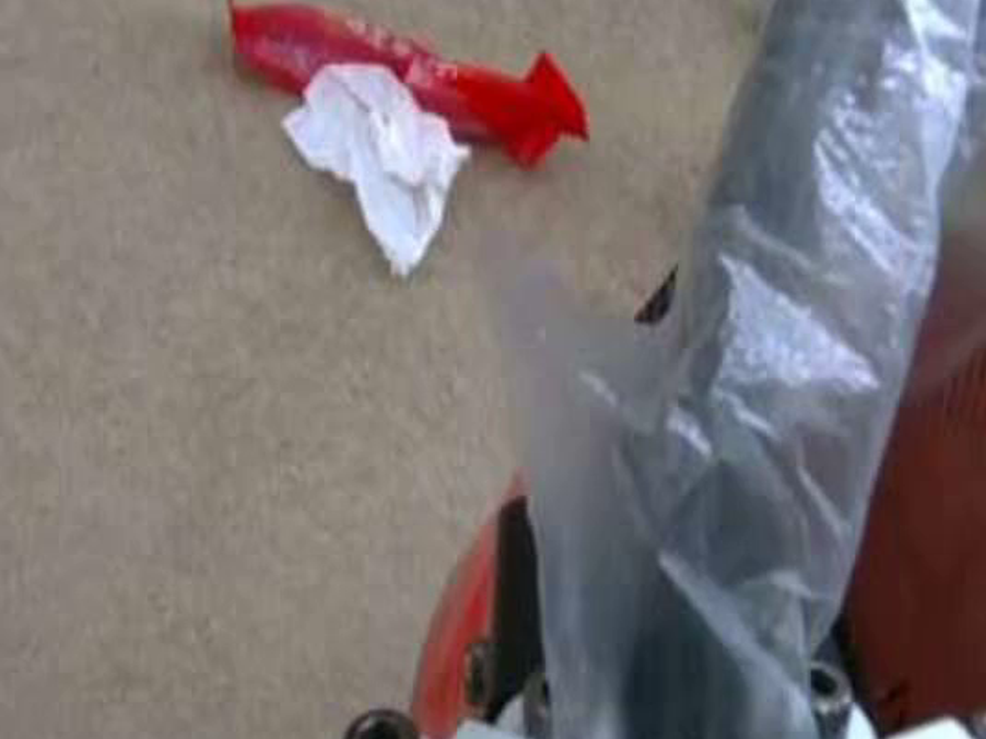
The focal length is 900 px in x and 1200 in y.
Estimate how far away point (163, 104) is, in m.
0.527
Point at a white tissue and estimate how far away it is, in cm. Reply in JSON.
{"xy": [363, 133], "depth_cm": 56.0}
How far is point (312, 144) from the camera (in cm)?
55.1
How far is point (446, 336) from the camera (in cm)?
54.0
